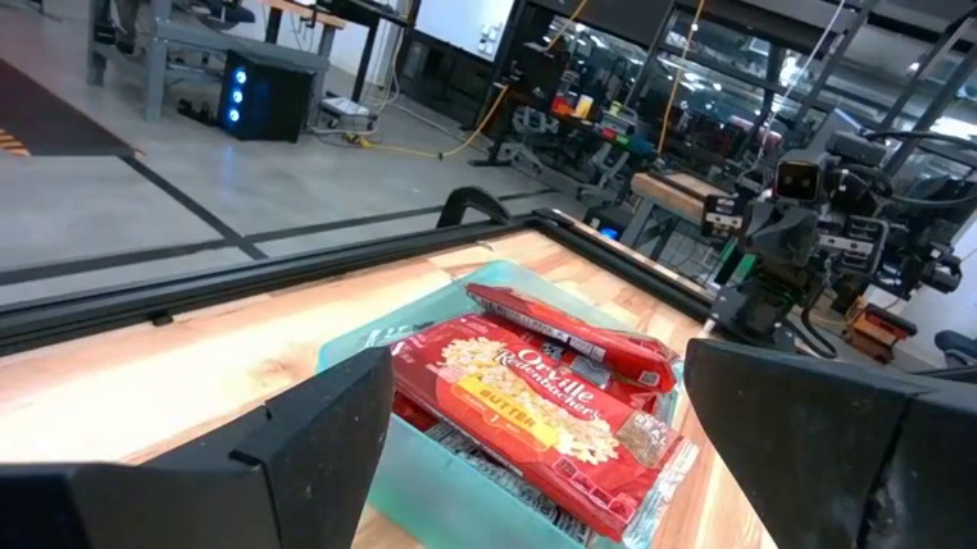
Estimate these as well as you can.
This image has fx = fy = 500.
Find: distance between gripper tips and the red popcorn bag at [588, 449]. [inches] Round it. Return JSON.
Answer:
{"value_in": 6}
